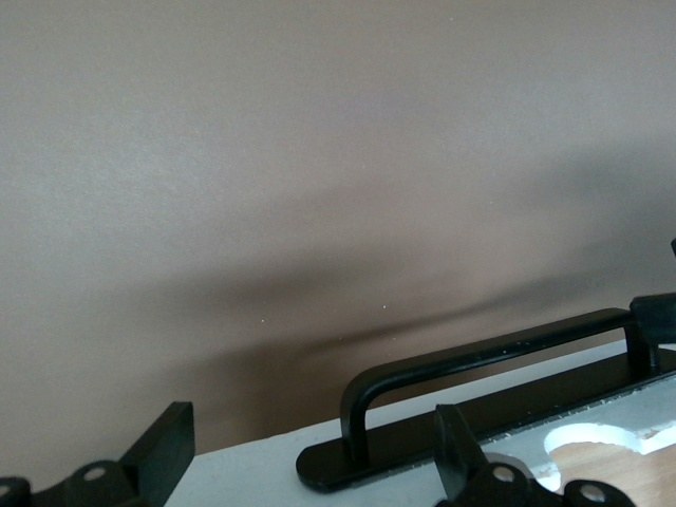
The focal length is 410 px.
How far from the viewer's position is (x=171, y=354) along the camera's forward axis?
11.02 inches

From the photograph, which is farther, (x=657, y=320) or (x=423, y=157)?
(x=423, y=157)

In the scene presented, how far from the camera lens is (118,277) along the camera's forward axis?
0.868ft

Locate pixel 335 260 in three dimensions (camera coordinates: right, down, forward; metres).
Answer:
(-0.004, 0.002, 0.310)

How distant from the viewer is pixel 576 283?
1.266 ft

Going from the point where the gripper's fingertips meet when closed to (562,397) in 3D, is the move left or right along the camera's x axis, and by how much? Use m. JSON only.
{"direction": "right", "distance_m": 0.119}

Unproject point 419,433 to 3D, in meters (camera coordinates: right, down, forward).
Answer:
(0.037, 0.082, 0.190)

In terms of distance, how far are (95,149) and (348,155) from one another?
0.167 metres

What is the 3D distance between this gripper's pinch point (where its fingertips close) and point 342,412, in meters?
0.020

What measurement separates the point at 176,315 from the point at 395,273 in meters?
0.165

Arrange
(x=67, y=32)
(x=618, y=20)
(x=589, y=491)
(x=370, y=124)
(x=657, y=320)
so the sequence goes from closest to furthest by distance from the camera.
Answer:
1. (x=589, y=491)
2. (x=657, y=320)
3. (x=67, y=32)
4. (x=370, y=124)
5. (x=618, y=20)

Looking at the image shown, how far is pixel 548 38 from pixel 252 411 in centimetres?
39.0

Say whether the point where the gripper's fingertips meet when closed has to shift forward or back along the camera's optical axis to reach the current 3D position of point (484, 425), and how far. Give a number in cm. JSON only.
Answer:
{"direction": "forward", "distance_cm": 2.4}

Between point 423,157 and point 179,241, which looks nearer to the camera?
point 179,241

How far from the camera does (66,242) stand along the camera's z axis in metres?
0.253

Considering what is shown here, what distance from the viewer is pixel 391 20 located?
0.303 meters

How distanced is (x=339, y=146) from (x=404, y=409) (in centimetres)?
18.7

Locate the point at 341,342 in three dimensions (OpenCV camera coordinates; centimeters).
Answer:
(0.0, 6.6, 31.9)

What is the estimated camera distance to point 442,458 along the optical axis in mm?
138

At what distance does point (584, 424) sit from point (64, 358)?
30.0 cm

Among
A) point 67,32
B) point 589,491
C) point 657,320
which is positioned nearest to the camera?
point 589,491

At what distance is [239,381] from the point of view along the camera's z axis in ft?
0.975

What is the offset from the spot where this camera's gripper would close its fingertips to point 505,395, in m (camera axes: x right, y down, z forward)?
(0.093, 0.007, 0.042)

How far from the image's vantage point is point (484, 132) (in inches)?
13.27

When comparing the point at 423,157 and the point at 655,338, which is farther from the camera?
the point at 423,157

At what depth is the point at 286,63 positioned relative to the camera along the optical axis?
0.932 ft

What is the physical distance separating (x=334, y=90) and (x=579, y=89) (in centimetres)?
23.0
